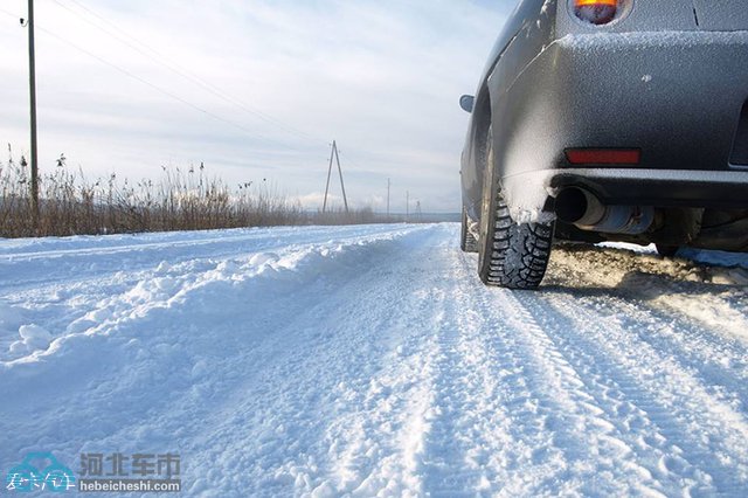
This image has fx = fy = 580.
Give me a length estimate for the rear taillight near x=603, y=156.
=> 0.6 feet
Tell which is farther away: the chrome exhaust pipe or the rear taillight near x=603, y=156.
=> The chrome exhaust pipe
